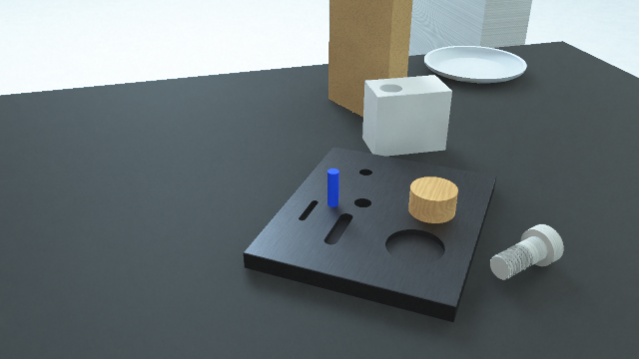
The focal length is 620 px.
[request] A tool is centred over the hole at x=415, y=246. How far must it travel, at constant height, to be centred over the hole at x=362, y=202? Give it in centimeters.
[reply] 7 cm
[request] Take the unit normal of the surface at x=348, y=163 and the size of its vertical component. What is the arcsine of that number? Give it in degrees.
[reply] 90°
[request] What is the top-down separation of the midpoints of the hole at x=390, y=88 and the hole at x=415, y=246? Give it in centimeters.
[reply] 20 cm
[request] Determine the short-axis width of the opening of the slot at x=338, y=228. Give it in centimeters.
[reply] 1 cm
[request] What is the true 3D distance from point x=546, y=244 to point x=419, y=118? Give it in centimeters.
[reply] 21 cm
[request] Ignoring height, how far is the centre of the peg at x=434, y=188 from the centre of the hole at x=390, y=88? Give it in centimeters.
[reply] 15 cm
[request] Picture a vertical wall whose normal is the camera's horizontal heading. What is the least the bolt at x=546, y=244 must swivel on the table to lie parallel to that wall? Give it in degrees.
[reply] 35°
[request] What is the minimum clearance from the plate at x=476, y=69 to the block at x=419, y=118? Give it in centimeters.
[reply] 15 cm
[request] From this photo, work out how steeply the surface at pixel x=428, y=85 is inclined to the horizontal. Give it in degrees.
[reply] 0°
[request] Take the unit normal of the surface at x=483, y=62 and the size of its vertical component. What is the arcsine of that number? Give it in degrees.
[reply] 88°
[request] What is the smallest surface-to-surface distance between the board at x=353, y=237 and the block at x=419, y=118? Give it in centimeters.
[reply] 2 cm
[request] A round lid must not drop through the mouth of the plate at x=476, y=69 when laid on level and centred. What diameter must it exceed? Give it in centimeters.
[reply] 13 cm
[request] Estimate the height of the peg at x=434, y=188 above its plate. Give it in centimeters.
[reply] 2 cm
